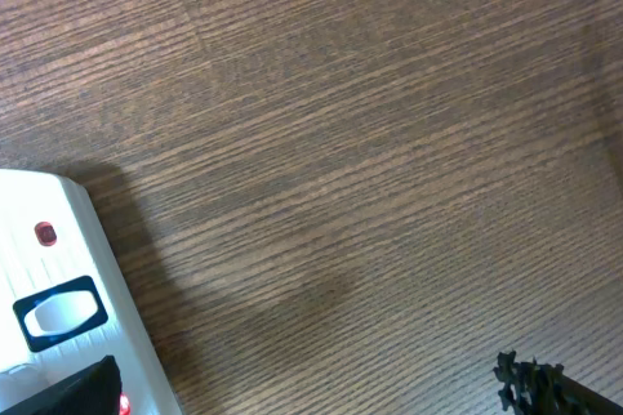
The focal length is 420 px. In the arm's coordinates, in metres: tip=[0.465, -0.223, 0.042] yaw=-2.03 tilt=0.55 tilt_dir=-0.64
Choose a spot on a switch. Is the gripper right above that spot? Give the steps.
Switch: at (66, 309)
Going straight down, the gripper lands at: (306, 349)
Offset right in the picture ~ -0.070 m
Offset up in the picture ~ 0.013 m
Picture right, in the arm's axes = (cos(yaw), sin(yaw)) = (cos(-2.03), sin(-2.03)) = (-0.443, -0.896)
Picture up, in the arm's axes = (-sin(yaw), cos(yaw)) = (0.896, -0.443)
Move = offset right * picture right + offset up * picture up = -0.070 * (-0.443, -0.896) + 0.013 * (0.896, -0.443) = (0.043, 0.057) m
Target = tip + move = (0.465, -0.223) + (0.043, 0.057) = (0.508, -0.166) m
Distance to move = sqrt(0.043**2 + 0.057**2) = 0.071 m
Lined up (within 0.02 m)? 0.071 >= 0.02, so no
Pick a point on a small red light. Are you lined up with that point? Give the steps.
Small red light: at (44, 230)
Going straight down, the gripper lands at: (306, 349)
Offset right in the picture ~ -0.079 m
Offset up in the picture ~ 0.037 m
Picture right, in the arm's axes = (cos(yaw), sin(yaw)) = (cos(-2.03), sin(-2.03)) = (-0.443, -0.896)
Picture up, in the arm's axes = (-sin(yaw), cos(yaw)) = (0.896, -0.443)
Move = offset right * picture right + offset up * picture up = -0.079 * (-0.443, -0.896) + 0.037 * (0.896, -0.443) = (0.068, 0.054) m
Target = tip + move = (0.465, -0.223) + (0.068, 0.054) = (0.533, -0.169) m
Distance to move = sqrt(0.068**2 + 0.054**2) = 0.087 m
Lined up (within 0.02 m)? 0.087 >= 0.02, so no
